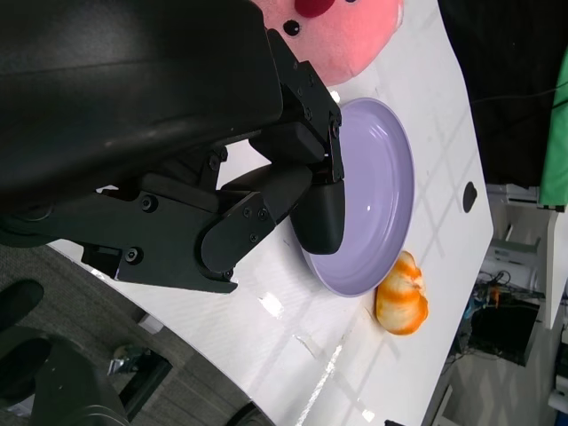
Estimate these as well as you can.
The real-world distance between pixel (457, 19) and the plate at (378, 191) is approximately 24.8 inches.
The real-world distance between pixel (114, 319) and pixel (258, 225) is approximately 37.0 inches.
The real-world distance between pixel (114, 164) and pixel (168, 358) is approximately 43.5 inches.
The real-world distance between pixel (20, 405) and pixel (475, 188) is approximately 31.9 inches.
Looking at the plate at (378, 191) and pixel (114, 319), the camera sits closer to the plate at (378, 191).
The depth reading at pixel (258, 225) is 4.4 inches.
